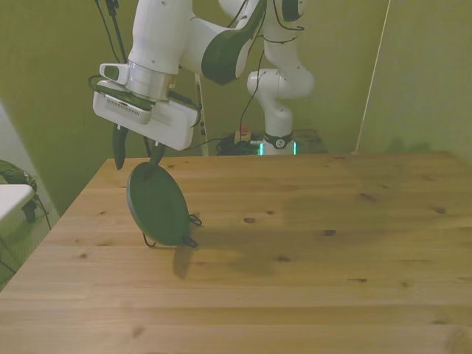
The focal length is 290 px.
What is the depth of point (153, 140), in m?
0.545
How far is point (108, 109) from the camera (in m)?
0.542
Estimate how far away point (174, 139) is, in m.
0.524
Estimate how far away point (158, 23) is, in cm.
43.9
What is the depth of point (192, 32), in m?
0.508
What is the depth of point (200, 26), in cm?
50.9
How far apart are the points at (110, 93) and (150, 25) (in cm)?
15.8
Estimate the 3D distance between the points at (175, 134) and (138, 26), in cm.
18.0
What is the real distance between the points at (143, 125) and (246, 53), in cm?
23.3
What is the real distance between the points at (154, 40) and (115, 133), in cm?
20.3
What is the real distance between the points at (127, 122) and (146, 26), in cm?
17.6
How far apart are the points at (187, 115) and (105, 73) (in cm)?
16.0
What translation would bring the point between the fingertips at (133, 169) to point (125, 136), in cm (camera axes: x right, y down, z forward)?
-0.9, -6.8, -1.8
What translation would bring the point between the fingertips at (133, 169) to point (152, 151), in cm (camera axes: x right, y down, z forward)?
5.2, -3.5, -4.2
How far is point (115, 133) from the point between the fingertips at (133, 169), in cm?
8.2
